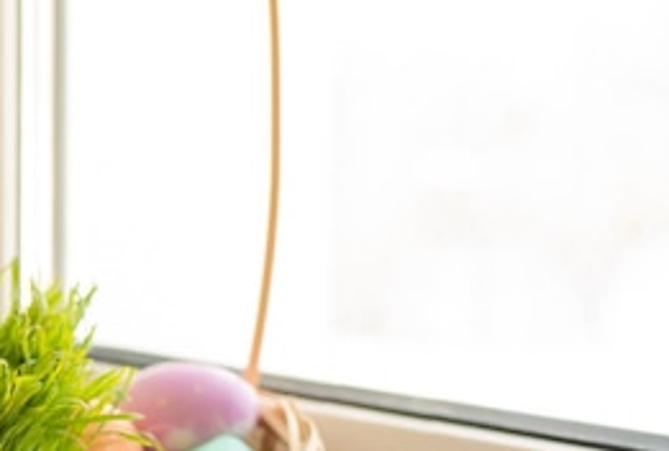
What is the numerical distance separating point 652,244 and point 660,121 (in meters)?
0.06

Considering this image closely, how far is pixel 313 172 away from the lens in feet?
2.66

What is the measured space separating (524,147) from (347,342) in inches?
6.2

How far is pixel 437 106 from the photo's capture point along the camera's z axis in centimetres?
75

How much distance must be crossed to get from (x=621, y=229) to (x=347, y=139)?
17 centimetres

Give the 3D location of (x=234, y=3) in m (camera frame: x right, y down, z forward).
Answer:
(-0.06, -0.13, 0.85)

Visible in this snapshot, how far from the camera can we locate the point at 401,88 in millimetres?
763

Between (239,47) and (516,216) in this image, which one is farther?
(239,47)

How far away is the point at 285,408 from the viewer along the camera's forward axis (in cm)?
70

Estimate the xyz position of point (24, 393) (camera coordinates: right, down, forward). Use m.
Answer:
(-0.13, 0.07, 0.59)

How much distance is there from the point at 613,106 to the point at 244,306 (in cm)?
27

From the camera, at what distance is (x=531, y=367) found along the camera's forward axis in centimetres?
72

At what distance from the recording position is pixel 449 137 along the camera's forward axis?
0.74 meters

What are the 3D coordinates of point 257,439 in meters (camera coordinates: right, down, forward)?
(-0.04, 0.11, 0.72)

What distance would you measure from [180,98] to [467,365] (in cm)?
26

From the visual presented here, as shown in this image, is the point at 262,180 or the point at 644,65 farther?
the point at 262,180

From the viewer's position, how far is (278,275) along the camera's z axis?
0.84 m

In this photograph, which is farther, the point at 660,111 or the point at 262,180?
the point at 262,180

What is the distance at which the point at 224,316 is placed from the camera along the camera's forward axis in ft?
2.85

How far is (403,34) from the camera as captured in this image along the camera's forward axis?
76 cm

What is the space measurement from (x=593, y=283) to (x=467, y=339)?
0.26 feet
